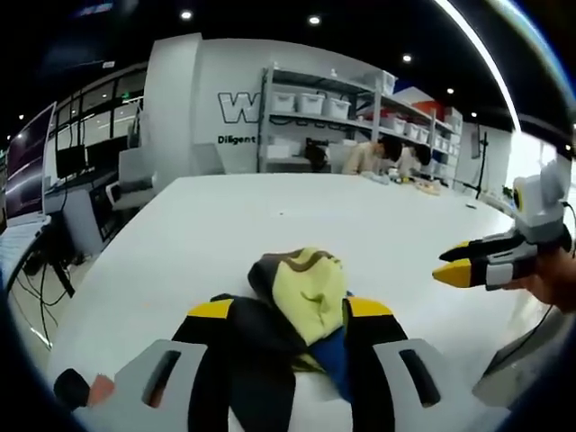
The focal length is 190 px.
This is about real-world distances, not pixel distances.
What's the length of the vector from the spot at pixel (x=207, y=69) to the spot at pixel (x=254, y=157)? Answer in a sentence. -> The distance of the spot at pixel (x=207, y=69) from the spot at pixel (x=254, y=157) is about 1.513m.
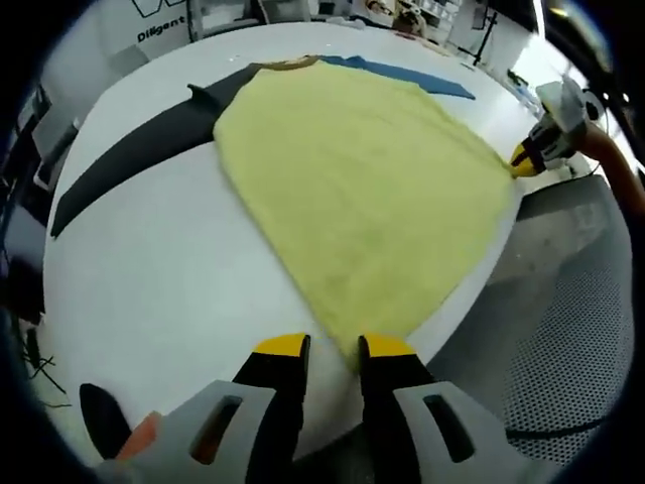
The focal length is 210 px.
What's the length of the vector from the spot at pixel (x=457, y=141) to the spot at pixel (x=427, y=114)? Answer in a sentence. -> The distance of the spot at pixel (x=457, y=141) from the spot at pixel (x=427, y=114) is about 0.063m.
